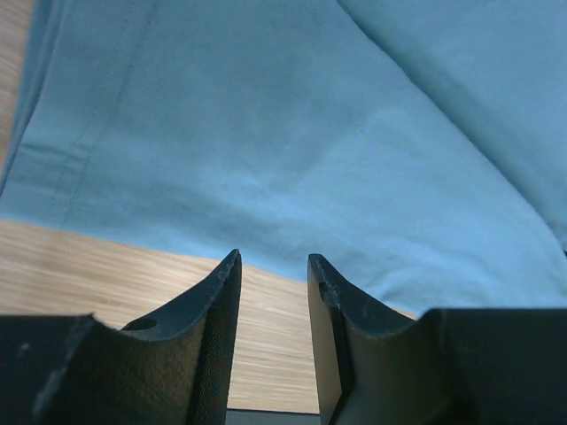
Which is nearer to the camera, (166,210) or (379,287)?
(166,210)

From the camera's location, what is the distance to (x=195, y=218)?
0.19 m

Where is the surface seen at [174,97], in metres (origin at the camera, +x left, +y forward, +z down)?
(0.045, 0.142, -0.048)

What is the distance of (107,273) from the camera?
0.674ft

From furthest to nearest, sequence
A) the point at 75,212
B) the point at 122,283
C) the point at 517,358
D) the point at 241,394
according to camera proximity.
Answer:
the point at 241,394, the point at 122,283, the point at 75,212, the point at 517,358

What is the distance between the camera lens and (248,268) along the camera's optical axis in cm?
22.5

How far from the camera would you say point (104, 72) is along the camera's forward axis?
13.0cm

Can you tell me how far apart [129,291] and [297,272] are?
0.11 meters

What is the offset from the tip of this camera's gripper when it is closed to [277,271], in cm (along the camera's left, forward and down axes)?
(0.1, 8.4, 2.0)

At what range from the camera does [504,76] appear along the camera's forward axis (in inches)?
6.39

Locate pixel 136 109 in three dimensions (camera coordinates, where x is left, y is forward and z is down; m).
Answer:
(0.061, 0.142, -0.043)

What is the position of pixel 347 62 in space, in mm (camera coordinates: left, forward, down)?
(-26, 145, -64)

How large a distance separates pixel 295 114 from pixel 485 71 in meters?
0.09

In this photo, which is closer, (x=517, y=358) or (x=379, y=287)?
(x=517, y=358)

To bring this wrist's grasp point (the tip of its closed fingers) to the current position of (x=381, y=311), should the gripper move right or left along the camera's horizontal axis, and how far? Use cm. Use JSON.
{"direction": "right", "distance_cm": 2.6}

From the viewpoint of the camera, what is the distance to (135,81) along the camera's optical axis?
0.14 metres

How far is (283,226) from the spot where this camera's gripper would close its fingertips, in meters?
0.06

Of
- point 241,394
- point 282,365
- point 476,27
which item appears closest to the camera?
point 476,27

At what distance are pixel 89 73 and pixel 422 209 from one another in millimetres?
188

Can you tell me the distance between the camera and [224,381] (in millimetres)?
95

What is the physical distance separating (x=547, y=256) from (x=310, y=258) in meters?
0.25

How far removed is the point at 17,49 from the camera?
121 millimetres

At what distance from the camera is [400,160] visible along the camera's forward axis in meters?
0.19

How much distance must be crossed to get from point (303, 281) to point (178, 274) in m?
0.09

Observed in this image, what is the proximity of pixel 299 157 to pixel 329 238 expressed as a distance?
0.219ft

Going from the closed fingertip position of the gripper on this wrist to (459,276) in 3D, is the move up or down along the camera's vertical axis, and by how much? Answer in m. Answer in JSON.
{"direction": "down", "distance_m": 0.032}
